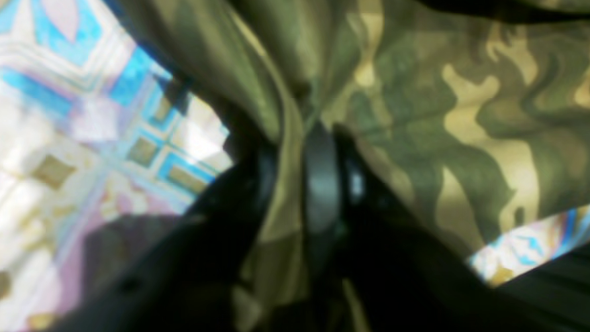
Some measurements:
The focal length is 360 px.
**Assess if the spot at pixel 478,105 is at a larger distance from the camera than the spot at pixel 165,77.
(a) No
(b) Yes**
b

**Estimate the camera's range to the spot at pixel 78,142.
(a) 4.3 cm
(b) 6.6 cm
(c) 10.3 cm**
c

**Which one is closer to the lens, the spot at pixel 548,61 or the spot at pixel 48,165, in this image?
(a) the spot at pixel 548,61
(b) the spot at pixel 48,165**
b

**Taking depth into account, what's the distance between the spot at pixel 78,142 and the spot at pixel 478,105?
(a) 6.5 cm
(b) 9.5 cm
(c) 13.8 cm
(d) 4.5 cm**
c

**What's the 3D distance the spot at pixel 548,61 to the spot at pixel 389,71?
(a) 7.5 cm
(b) 4.8 cm
(c) 11.5 cm**
a

**In the actual world, the spot at pixel 48,165 is how far from the spot at pixel 165,77?
(a) 1.1 cm
(b) 7.7 cm
(c) 2.1 cm
(d) 4.0 cm**
d

**Along the viewing direction, how far away is the spot at pixel 465,61?
(a) 13.8 cm
(b) 49.1 cm
(c) 26.0 cm**
a

